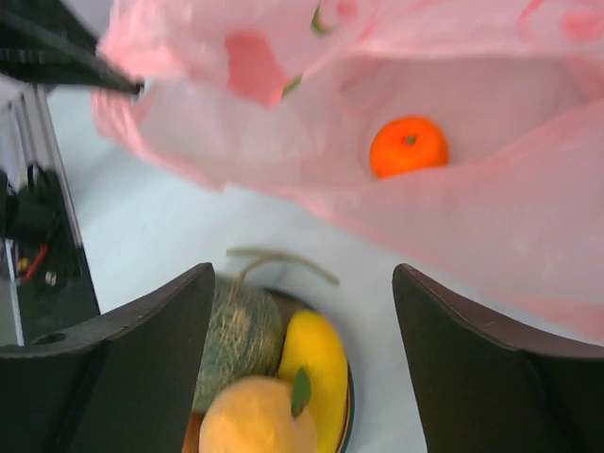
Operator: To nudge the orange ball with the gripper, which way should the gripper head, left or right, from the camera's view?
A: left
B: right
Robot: B: right
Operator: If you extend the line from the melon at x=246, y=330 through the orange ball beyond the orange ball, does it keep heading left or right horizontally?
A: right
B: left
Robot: A: right
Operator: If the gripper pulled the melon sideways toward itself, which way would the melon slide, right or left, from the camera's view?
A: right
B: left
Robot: A: right
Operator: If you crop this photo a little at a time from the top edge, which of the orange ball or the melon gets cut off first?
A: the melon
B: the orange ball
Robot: B: the orange ball
